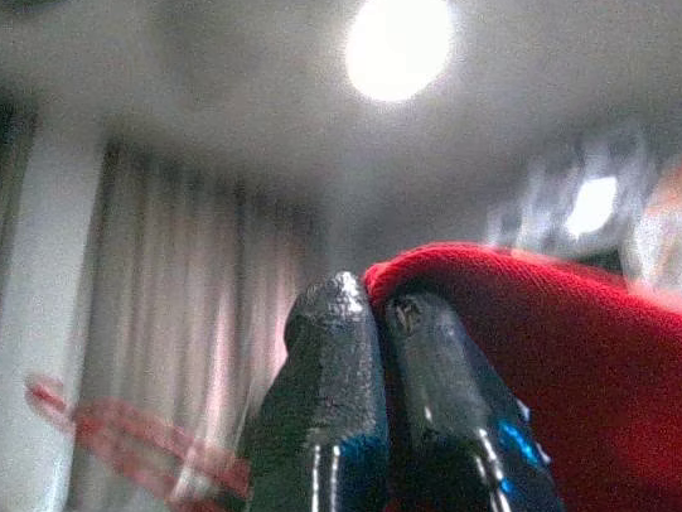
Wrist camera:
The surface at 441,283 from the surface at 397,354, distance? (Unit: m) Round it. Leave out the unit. 0.02
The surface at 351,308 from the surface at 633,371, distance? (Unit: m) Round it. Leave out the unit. 0.05
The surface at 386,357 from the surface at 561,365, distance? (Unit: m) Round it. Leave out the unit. 0.03
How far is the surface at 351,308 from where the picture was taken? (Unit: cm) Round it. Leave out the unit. 8
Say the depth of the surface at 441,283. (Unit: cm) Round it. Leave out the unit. 9
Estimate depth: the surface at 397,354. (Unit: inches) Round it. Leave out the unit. 3
